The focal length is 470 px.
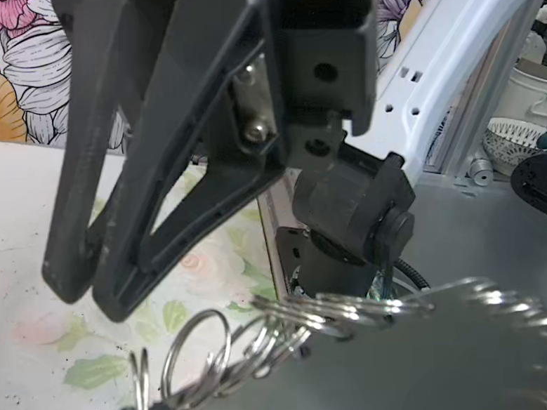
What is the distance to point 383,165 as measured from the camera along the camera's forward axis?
38.5 centimetres

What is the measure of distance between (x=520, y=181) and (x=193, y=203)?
70.5 cm

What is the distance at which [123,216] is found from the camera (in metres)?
0.11

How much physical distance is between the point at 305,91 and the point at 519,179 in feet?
2.21

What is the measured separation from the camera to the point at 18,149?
23.06 inches

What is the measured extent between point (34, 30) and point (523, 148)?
0.70 metres

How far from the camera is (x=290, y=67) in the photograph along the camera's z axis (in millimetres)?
145

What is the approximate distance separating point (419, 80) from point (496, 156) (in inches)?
17.63

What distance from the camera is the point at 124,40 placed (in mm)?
123

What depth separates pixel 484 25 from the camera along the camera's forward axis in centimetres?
41.8

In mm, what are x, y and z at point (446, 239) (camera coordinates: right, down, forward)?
(189, 34, 633)

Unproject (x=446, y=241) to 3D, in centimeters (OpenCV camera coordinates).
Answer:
(19.0, 3.6, 63.4)

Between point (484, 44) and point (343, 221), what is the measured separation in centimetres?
17.9

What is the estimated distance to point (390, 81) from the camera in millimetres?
407

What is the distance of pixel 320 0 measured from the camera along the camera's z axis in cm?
13.5

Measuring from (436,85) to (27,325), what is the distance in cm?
37.5

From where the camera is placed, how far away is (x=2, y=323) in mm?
365

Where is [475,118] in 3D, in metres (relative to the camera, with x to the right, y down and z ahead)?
(0.265, -0.116, 0.748)
